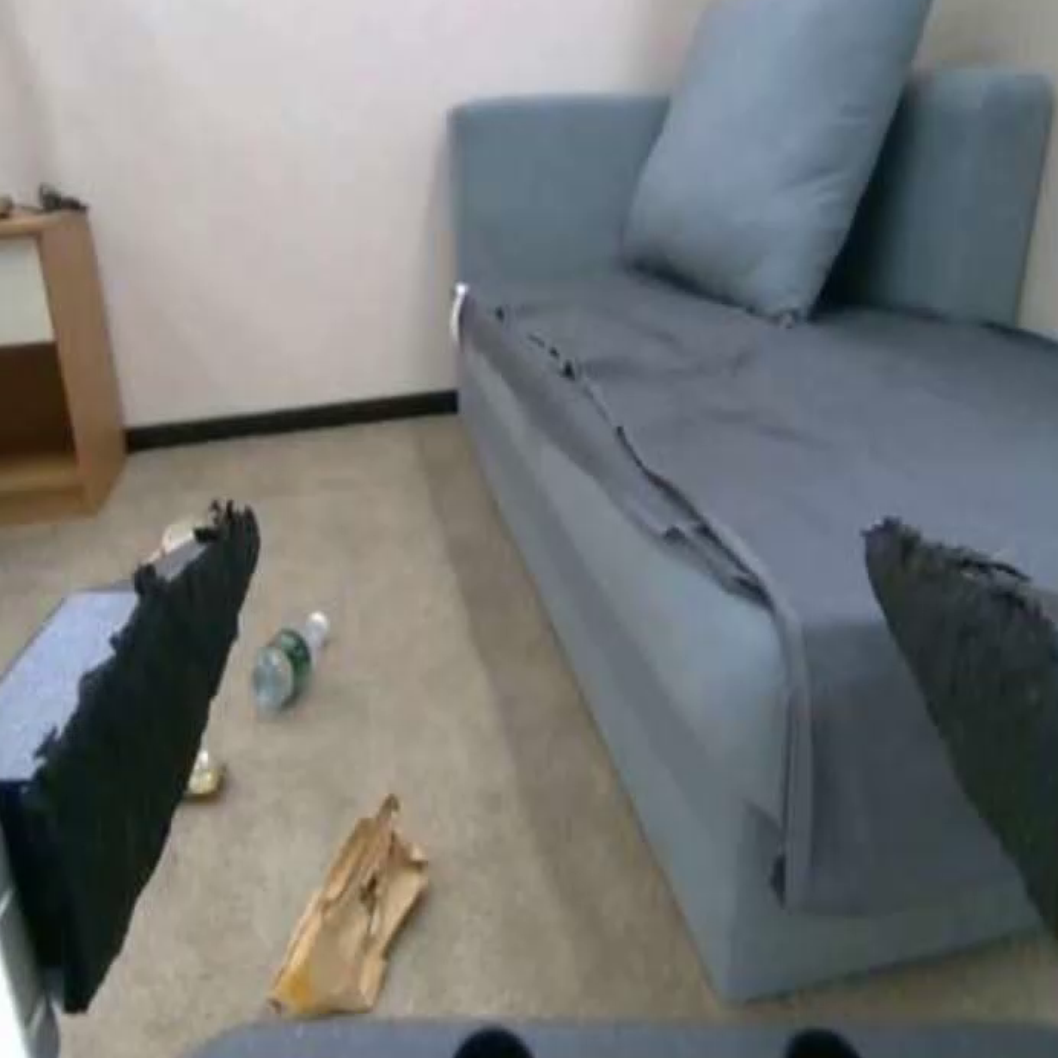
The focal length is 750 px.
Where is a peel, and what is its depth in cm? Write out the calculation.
Pixel: (358, 910)
Edges: (314, 894), (399, 932)
Span in the image = √((399 − 314)² + (932 − 894)²) = 93 px
True span ≈ 8.6 cm
Depth = focal length × true span ÷ span in the image = 750 × 8.6 ÷ 93 = 69.4 cm
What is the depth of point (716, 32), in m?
1.491
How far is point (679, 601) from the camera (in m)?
0.613
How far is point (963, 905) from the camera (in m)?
0.644
